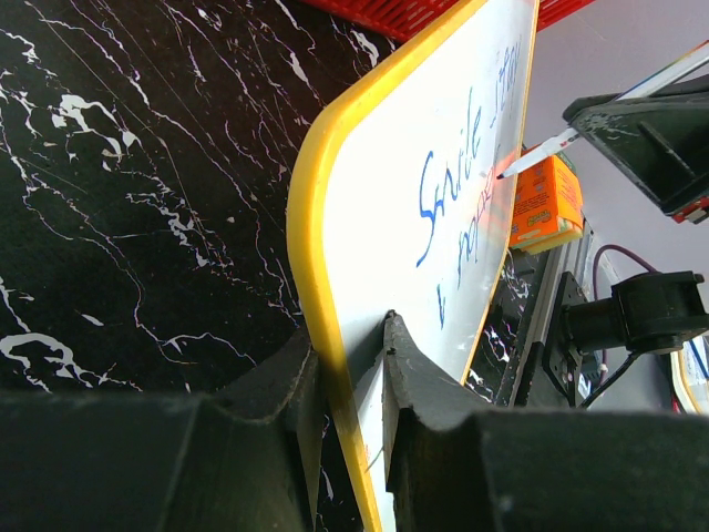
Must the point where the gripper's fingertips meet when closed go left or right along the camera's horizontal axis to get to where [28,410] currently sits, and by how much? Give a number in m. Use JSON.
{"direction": "left", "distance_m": 0.025}

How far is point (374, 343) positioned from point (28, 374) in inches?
6.22

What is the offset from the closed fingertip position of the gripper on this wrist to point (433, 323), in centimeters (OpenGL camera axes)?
(4.0, -0.7, -6.2)

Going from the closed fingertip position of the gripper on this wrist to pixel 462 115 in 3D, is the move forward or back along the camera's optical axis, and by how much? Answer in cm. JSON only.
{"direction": "forward", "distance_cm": 3.5}

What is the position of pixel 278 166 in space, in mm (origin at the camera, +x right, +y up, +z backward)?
(-57, 76, -320)

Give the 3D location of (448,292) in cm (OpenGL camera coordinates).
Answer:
(4.8, -1.2, -22.7)

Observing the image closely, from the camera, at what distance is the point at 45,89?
225 millimetres

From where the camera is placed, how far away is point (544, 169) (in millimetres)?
543

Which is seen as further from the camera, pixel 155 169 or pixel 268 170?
pixel 268 170

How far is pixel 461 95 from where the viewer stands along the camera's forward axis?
0.175 m

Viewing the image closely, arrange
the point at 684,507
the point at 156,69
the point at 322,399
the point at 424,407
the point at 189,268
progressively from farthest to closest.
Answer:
the point at 156,69 → the point at 189,268 → the point at 322,399 → the point at 424,407 → the point at 684,507

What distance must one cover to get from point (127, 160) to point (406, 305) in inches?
7.32

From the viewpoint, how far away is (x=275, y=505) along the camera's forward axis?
0.065 meters

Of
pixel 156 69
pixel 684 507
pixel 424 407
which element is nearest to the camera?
pixel 684 507

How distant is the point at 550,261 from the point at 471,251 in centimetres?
41.4

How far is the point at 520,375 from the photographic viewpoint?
47.1 cm

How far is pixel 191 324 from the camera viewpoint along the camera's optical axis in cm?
24.1

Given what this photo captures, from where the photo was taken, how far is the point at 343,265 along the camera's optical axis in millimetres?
104

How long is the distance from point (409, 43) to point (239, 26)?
0.878 ft

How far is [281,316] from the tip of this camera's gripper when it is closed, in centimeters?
14.2

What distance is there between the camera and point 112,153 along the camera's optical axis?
23.9 centimetres

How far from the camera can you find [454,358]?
0.276 metres

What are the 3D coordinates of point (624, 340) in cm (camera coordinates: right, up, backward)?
(32.0, -8.4, -51.0)

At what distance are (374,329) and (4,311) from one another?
16.7cm

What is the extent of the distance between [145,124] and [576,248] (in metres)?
0.658

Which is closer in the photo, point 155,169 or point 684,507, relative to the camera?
point 684,507

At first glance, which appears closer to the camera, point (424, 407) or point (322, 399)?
point (424, 407)
